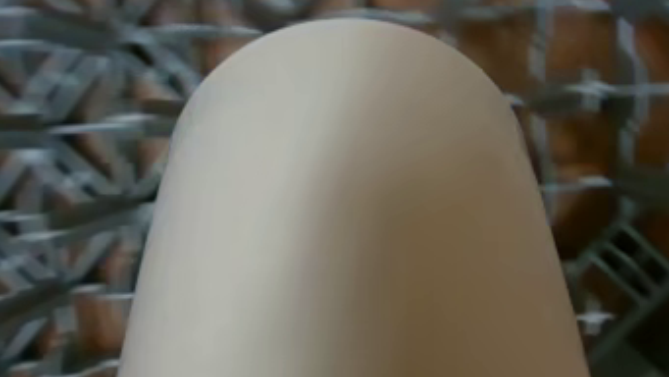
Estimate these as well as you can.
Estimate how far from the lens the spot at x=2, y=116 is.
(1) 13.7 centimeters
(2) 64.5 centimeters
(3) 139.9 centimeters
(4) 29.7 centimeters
4
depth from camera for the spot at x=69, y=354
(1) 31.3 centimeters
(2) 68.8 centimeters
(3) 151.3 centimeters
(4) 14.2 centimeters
1
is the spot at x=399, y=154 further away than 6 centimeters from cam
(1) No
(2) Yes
2
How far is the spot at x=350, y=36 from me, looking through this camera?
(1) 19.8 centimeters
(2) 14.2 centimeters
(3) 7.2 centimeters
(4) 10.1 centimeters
4
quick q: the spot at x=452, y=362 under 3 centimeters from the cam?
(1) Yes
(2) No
2
